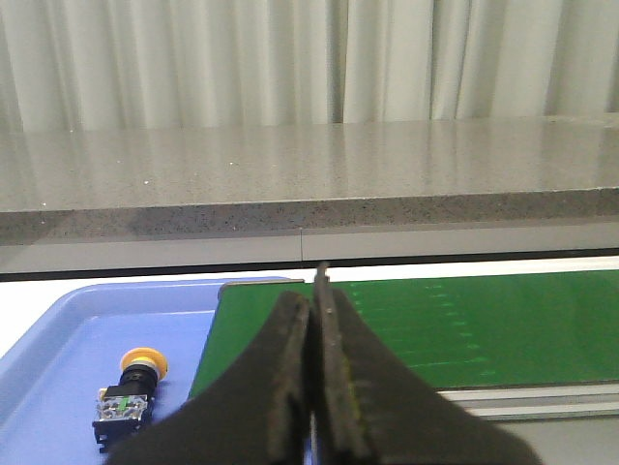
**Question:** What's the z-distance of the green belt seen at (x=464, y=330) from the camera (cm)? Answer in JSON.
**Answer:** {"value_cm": 36.0}

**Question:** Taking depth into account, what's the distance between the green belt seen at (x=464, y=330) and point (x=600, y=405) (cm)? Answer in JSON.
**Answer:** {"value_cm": 9.4}

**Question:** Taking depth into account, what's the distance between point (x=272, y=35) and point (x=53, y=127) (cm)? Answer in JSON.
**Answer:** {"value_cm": 57.2}

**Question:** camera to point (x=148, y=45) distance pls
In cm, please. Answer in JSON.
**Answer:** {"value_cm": 110.3}

